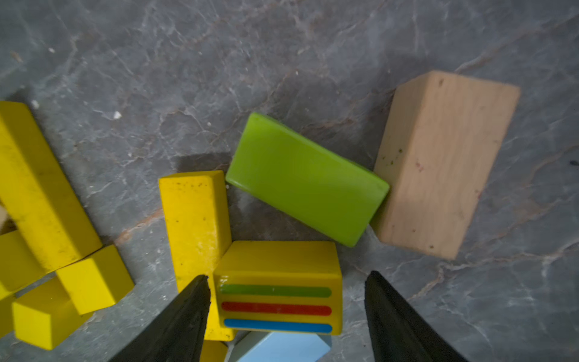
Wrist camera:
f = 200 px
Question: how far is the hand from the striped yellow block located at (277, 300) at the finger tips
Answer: 1.0 cm

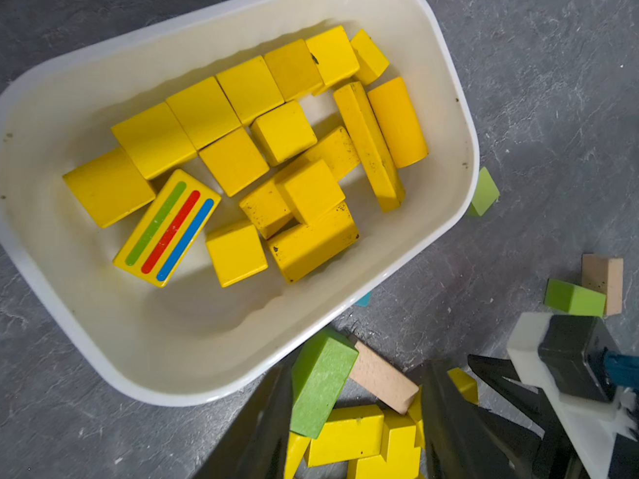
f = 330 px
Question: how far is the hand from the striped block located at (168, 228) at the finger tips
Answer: 13.8 cm

